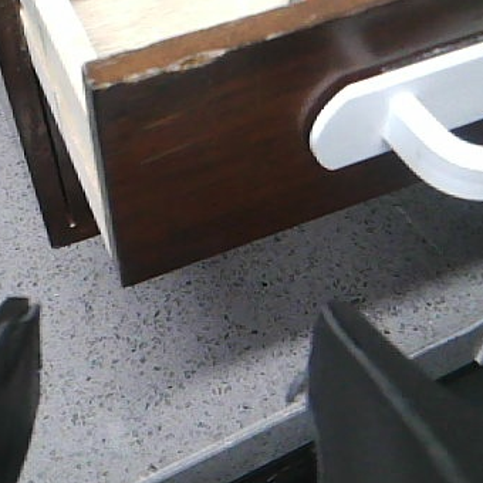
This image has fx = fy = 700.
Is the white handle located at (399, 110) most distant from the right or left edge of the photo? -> Left.
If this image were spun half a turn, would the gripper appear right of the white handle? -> Yes.
